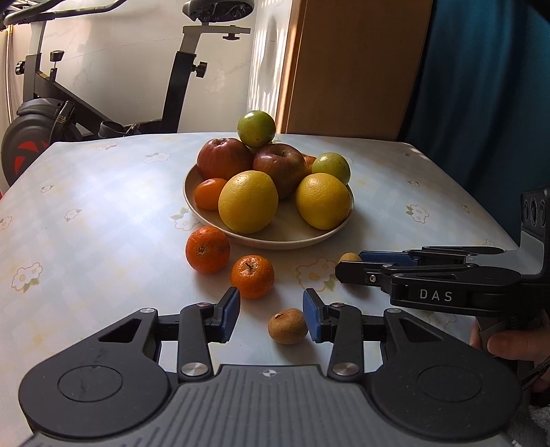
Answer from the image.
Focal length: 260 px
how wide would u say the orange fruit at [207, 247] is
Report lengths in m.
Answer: 0.037 m
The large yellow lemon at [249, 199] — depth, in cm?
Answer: 22.3 cm
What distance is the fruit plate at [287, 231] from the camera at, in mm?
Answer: 266 mm
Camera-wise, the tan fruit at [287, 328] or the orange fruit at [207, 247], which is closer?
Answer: The tan fruit
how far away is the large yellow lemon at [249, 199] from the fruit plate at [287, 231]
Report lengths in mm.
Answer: 62 mm
